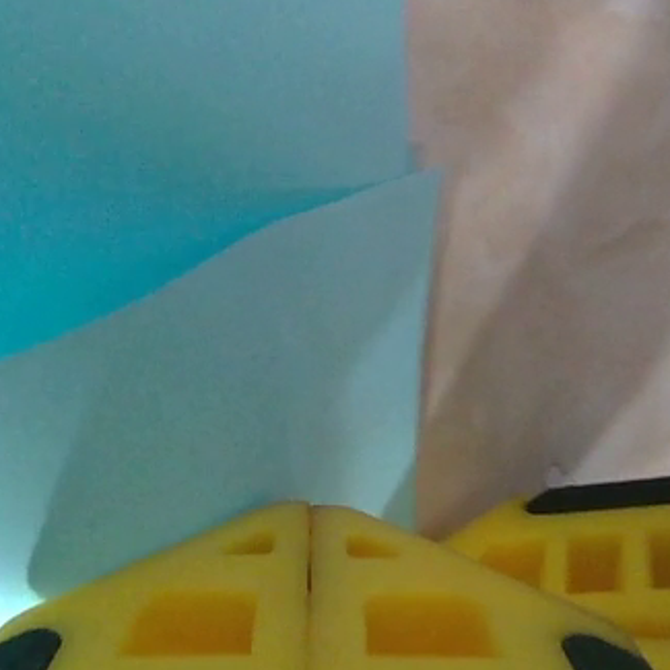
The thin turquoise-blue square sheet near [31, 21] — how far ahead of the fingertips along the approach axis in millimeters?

7 mm

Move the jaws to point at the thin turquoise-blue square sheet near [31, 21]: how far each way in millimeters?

26 mm left, 58 mm up

